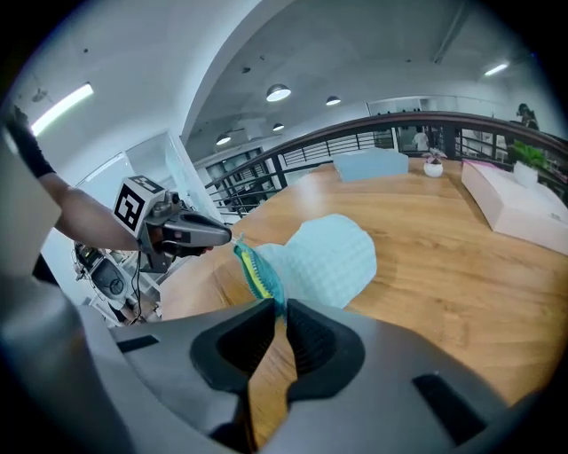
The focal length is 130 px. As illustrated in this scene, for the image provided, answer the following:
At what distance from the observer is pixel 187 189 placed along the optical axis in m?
2.588

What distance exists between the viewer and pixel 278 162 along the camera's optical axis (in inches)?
46.05

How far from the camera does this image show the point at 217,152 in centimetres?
437.2

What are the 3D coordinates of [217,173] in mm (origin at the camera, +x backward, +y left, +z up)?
(-5259, 2896, 2597)

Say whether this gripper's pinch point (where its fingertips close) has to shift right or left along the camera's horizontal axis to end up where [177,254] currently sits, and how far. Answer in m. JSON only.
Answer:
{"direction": "left", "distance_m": 0.194}

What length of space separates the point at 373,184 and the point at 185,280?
1.864 ft

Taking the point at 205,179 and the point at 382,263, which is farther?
the point at 205,179

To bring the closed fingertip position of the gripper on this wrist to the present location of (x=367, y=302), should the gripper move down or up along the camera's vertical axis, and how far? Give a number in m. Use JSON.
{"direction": "down", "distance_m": 0.024}

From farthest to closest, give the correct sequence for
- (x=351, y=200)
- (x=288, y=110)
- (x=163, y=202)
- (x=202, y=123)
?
(x=288, y=110), (x=202, y=123), (x=351, y=200), (x=163, y=202)

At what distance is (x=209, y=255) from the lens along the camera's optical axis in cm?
33.1

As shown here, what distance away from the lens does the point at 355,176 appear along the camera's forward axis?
40.6 cm

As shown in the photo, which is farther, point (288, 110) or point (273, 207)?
point (288, 110)

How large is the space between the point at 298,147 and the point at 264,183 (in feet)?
20.522

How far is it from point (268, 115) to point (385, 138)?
503.6cm

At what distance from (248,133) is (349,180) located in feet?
18.109

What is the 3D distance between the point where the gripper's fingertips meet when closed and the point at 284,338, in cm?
6.3

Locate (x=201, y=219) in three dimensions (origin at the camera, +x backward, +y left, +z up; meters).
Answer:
(-0.232, 0.158, 0.025)

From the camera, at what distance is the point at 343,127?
650 millimetres

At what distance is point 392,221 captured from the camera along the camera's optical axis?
0.672 ft

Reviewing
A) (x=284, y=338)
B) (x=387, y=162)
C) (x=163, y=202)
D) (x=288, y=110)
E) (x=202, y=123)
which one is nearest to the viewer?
(x=284, y=338)

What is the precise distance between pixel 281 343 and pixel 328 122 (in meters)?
6.795

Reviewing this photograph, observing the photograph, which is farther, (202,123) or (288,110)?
(288,110)

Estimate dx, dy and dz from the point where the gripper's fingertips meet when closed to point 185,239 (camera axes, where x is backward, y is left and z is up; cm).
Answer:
(-7.5, 14.7, 4.2)

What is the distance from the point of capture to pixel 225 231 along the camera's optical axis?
21.1cm

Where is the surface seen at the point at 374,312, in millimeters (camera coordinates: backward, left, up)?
(-112, -93, -83)

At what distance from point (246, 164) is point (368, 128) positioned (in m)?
1.248

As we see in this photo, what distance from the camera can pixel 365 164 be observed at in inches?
14.84
